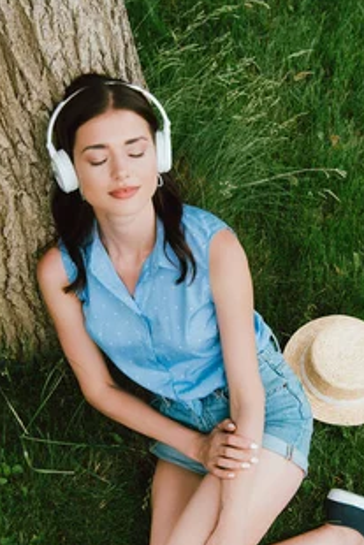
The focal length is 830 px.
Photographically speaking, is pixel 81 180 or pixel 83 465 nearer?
pixel 81 180

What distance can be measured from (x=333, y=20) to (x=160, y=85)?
1117 millimetres

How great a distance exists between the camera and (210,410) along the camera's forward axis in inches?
114

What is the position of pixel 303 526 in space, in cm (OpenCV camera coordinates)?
(47, 98, 312)

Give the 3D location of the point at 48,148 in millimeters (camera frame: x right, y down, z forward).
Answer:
(-407, -375, 2595)

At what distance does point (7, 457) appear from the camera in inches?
126

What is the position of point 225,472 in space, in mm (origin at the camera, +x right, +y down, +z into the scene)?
(143, 651, 2668)

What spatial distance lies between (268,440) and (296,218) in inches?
49.7

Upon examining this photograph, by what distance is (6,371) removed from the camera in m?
3.21

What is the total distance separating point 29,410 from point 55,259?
0.76 metres

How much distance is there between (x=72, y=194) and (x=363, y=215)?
1481mm

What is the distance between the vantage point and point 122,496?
124 inches

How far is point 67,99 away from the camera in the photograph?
8.67 ft

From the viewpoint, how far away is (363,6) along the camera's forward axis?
435 centimetres

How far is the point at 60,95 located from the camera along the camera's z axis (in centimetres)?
272

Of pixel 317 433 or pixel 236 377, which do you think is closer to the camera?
pixel 236 377

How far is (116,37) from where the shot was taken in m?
2.86

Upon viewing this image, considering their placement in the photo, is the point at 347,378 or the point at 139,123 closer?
the point at 139,123

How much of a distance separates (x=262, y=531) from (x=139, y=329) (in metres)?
0.82

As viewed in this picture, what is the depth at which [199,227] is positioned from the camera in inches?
108

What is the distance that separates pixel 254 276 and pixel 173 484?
3.48 ft
